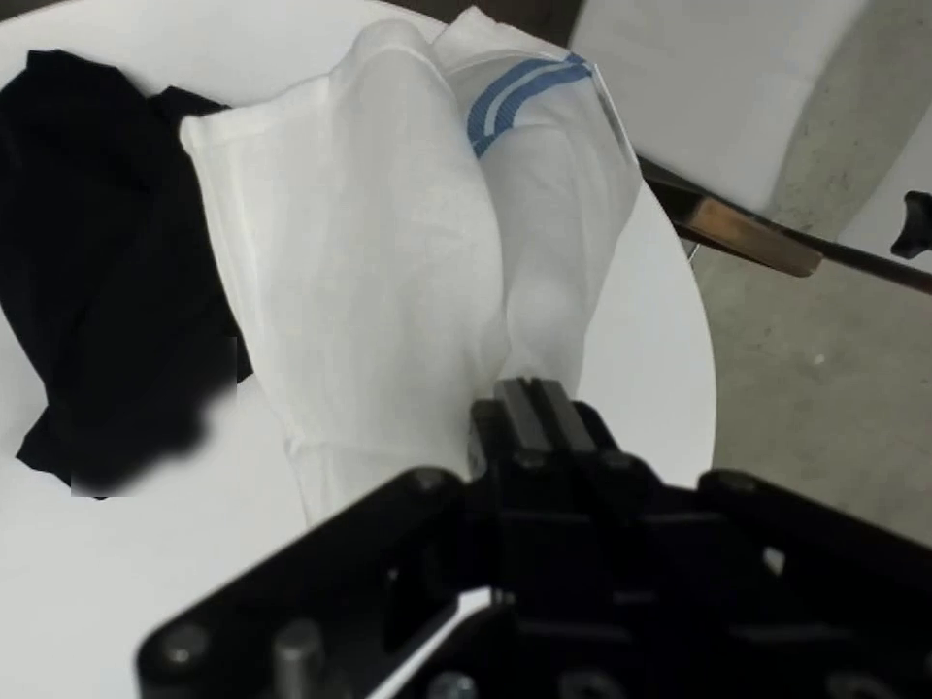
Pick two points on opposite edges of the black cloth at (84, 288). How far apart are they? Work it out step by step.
Physical size ≈ 32.7 cm
Endpoints: (60, 51), (106, 490)
Size in the image = √((106 − 60)² + (490 − 51)²) = 441 px
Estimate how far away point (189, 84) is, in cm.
51.4
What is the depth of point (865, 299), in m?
1.548
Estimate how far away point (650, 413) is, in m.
0.676
